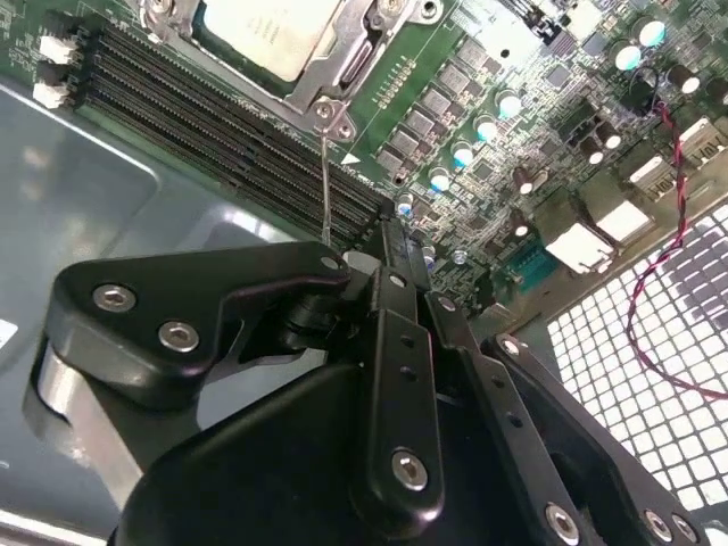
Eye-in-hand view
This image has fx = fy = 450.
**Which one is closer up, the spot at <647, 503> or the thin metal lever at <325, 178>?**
It's the spot at <647, 503>.

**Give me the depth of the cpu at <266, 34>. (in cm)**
Close to 16.4 centimeters.

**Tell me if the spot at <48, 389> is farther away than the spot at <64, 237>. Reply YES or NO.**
NO

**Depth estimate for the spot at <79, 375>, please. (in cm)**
About 6.7 centimeters.

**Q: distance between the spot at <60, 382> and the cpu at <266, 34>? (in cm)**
~14.1 centimeters

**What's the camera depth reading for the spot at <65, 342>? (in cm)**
6.6 centimeters or so.

